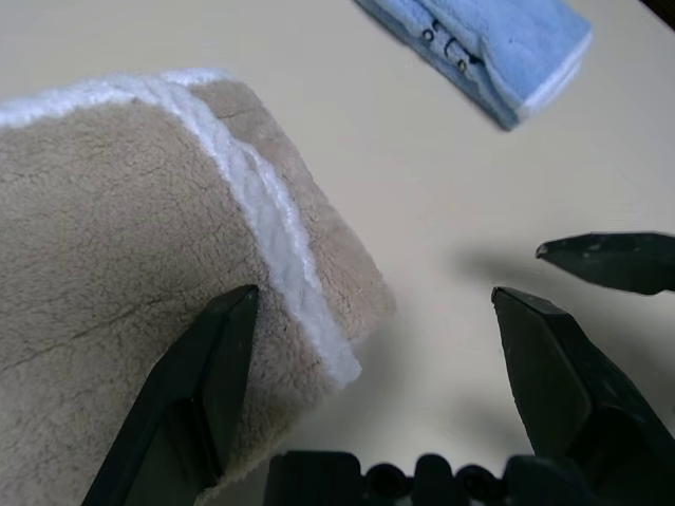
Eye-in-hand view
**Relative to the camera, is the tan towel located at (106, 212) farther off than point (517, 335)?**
yes

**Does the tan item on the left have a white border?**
Yes, it does.

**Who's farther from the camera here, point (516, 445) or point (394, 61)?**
point (394, 61)

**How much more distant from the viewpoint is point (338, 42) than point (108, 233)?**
about 123 millimetres

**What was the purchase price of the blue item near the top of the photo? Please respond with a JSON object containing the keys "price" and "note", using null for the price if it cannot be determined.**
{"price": null, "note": "The purchase price cannot be determined from the photo."}

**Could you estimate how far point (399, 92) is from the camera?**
about 254 millimetres

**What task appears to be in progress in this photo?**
Apparently grasping or folding a towel.

